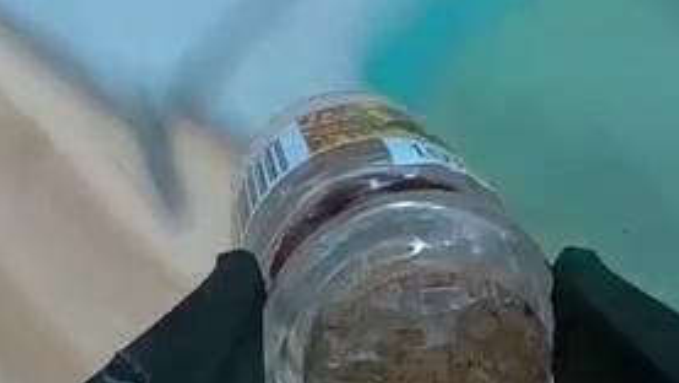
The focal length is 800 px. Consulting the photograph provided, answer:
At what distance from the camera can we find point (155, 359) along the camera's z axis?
0.075m

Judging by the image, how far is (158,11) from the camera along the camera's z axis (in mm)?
281

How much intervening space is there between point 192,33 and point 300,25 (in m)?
0.038

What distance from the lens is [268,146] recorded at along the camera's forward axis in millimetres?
127

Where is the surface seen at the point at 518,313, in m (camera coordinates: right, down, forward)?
(0.021, 0.014, 0.094)

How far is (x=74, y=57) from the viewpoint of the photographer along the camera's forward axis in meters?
0.286

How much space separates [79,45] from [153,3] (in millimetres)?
31

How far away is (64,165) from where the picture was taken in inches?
11.26

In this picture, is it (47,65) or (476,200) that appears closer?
(476,200)

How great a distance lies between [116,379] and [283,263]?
3.1 cm

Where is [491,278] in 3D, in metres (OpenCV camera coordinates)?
(0.018, 0.010, 0.093)

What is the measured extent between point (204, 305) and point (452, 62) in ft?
0.639

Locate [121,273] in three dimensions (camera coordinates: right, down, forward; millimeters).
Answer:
(-76, 28, 280)

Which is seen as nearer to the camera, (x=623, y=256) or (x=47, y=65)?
(x=623, y=256)

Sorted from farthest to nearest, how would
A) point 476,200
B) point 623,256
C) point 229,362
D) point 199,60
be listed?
point 199,60 > point 623,256 > point 476,200 > point 229,362

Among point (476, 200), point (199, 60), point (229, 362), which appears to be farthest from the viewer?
point (199, 60)

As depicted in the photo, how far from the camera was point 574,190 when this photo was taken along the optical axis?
10.17 inches

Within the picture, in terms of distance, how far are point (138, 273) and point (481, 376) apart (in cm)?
20.3

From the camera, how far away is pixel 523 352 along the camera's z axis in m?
0.095

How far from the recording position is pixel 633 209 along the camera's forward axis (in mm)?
255

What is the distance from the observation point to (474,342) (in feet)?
0.307

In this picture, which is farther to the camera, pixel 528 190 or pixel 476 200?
pixel 528 190

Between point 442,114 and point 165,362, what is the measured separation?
203mm
